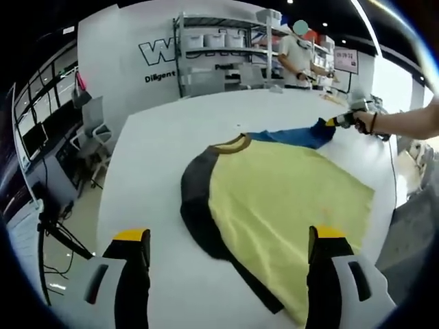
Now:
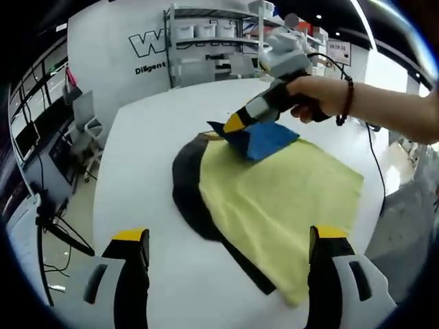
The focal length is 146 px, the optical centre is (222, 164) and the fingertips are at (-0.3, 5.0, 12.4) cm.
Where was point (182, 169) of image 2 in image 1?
[192, 183]
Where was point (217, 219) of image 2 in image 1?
[226, 237]
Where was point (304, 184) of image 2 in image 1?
[314, 199]
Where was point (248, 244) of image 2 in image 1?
[258, 264]
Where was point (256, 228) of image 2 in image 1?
[267, 248]
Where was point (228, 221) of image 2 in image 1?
[238, 239]
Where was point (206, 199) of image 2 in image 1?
[216, 216]
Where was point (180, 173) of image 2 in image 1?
[189, 187]
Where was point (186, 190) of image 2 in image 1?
[195, 205]
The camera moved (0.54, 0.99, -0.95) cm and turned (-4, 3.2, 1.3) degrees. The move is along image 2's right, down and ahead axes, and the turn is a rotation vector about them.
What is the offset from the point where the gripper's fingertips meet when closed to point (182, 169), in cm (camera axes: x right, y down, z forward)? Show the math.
Same point in image 1: (192, 183)
Lens distortion: small
With the camera's turn undone = (192, 183) rotated by (4, -3.2, -1.3) degrees = (184, 174)
Parallax in y = 174 - 169 = 5 px, too small to triangulate
Estimated depth ≈ 28.3 cm
Right of the camera ≈ -7.9 cm
Down from the camera ≈ 0.9 cm
From the fingertips = (right, down, depth) - fingertips = (-7.9, 0.9, 28.3) - (-0.3, 5.0, 12.4) = (-7.6, -4.1, 15.9) cm
Is that point where the fingertips would close? no
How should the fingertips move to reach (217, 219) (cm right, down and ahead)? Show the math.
Same point in image 1: (226, 237)
Lens distortion: small
With the camera's turn undone = (226, 237) rotated by (4, -3.2, -1.3) degrees = (219, 225)
Parallax in y = 225 - 219 = 6 px, too small to triangulate
Estimated depth ≈ 21.7 cm
Right of the camera ≈ -0.9 cm
Down from the camera ≈ 8.6 cm
From the fingertips = (right, down, depth) - fingertips = (-0.9, 8.6, 21.7) - (-0.3, 5.0, 12.4) = (-0.6, 3.6, 9.3) cm
Is that point where the fingertips would close? no
